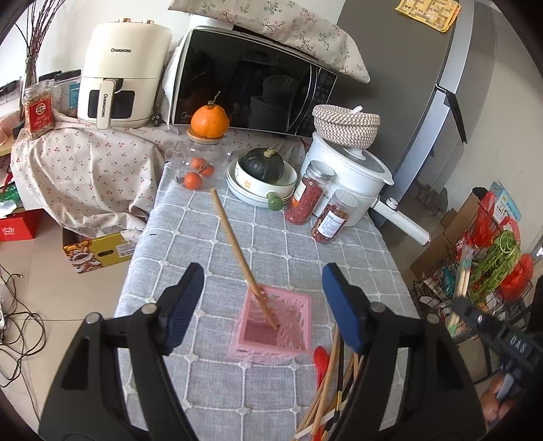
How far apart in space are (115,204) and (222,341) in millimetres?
482

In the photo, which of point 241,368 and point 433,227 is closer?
point 241,368

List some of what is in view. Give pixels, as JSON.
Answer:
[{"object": "pink basket", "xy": [272, 326]}]

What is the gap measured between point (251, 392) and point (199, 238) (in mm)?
271

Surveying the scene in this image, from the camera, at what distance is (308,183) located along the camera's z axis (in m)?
0.42

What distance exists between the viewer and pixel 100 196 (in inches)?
16.83

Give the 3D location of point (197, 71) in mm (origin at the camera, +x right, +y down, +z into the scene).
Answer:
(-144, -315, 369)

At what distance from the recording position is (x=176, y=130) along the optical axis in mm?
486

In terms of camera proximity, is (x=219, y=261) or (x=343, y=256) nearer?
(x=219, y=261)

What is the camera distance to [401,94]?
492 millimetres

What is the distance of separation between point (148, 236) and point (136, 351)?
1.078ft

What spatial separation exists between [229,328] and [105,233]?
18.84 inches

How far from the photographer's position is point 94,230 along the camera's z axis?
1.500ft

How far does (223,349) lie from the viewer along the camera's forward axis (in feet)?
0.77

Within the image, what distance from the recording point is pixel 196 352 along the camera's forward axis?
21.8 centimetres

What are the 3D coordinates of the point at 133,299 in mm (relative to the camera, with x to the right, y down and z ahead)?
(-186, 124, 241)

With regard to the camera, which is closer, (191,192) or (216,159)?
(191,192)

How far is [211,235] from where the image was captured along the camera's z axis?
0.38 m
